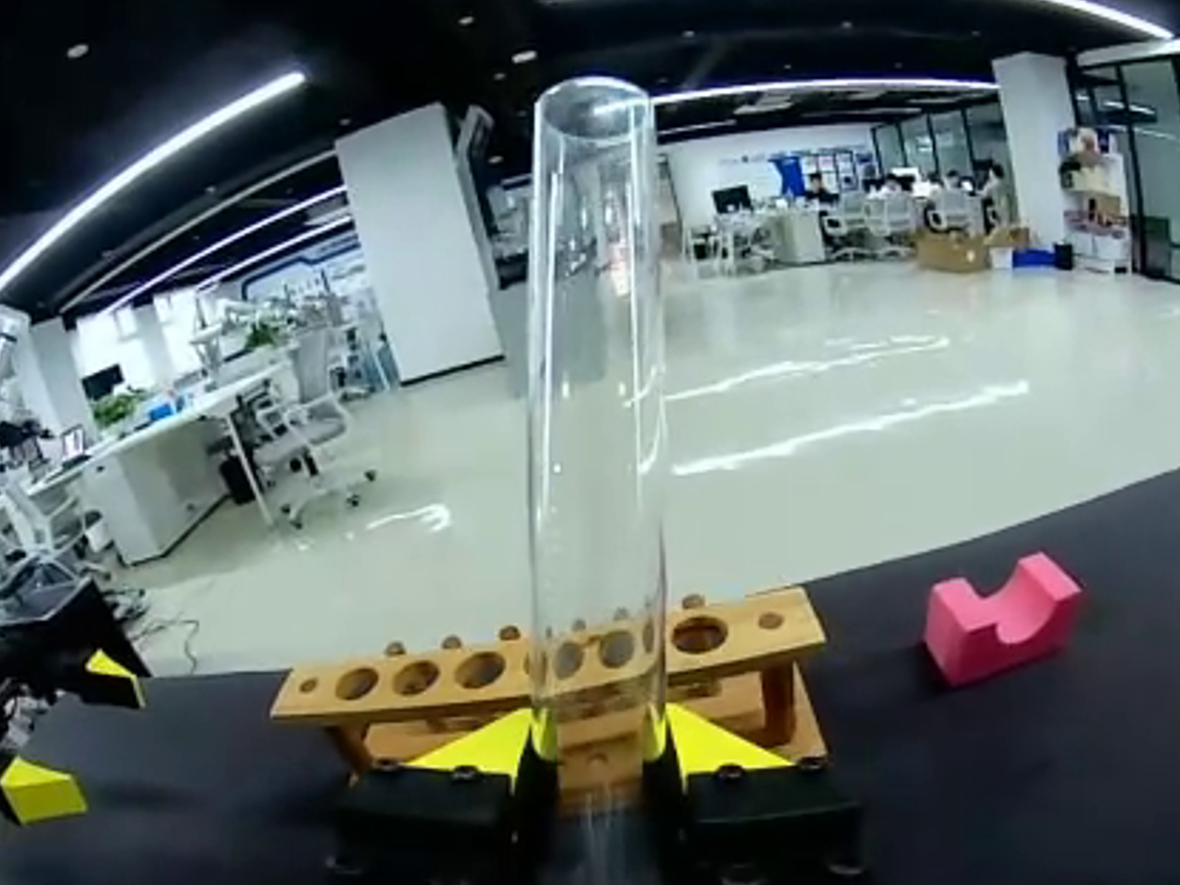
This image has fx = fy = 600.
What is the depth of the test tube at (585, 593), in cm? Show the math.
True span ≈ 2.0 cm
Endpoints: (535, 593), (663, 593)
Span in pixels = 663 - 535 = 128 px
Depth = focal length * true span / span in pixels = 600 * 2.0 / 128 = 9.4 cm
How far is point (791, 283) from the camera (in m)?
5.35
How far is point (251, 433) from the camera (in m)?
3.02
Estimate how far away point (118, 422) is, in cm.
303.9
